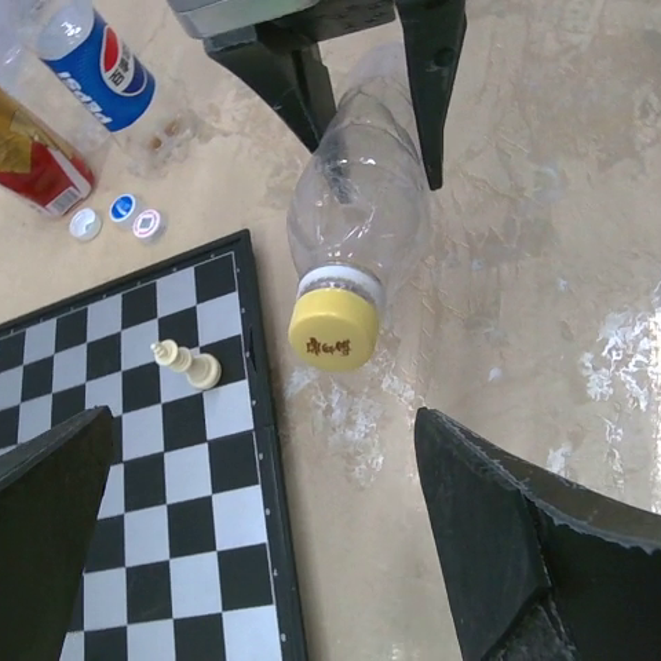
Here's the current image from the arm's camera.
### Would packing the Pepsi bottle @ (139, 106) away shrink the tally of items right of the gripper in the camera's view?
No.

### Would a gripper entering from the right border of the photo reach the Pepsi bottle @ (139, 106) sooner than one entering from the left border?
No.

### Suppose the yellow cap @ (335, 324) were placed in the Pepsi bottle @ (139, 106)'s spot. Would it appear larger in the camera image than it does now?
No.

